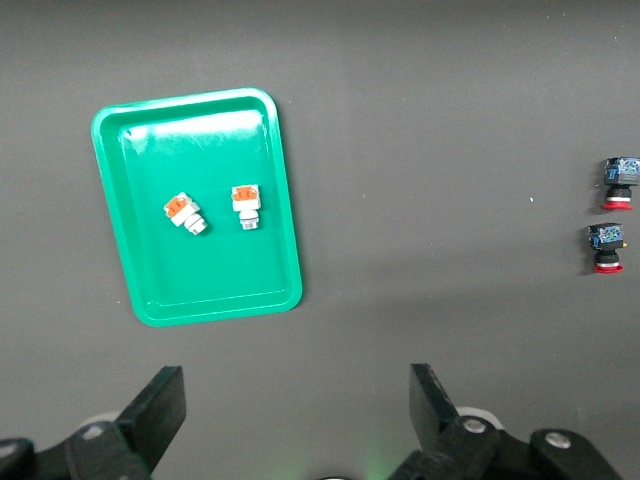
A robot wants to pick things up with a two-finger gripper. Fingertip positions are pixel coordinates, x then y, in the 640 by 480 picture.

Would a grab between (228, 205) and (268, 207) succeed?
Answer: Yes

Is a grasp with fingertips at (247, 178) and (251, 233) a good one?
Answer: Yes

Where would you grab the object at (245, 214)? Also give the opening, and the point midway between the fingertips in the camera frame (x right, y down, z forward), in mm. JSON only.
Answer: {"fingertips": [[229, 207], [268, 205]], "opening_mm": 59, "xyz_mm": [-112, -57, 587]}

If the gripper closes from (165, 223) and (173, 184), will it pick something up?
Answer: No

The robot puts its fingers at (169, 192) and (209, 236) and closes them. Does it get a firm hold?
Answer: Yes

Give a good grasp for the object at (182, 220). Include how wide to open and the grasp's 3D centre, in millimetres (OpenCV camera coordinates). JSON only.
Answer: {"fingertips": [[176, 227], [203, 200]], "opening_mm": 59, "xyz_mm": [-202, -46, 588]}

